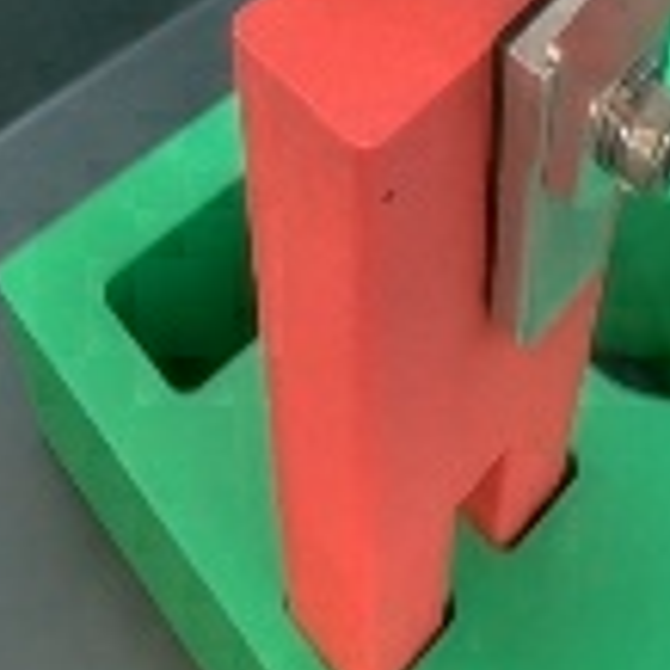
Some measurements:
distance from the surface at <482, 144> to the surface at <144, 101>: 0.238 m.
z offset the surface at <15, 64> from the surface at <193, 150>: 0.074 m.
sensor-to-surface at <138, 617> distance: 0.239 m.
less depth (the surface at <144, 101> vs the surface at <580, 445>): The surface at <580, 445>.
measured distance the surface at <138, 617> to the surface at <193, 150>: 0.090 m.
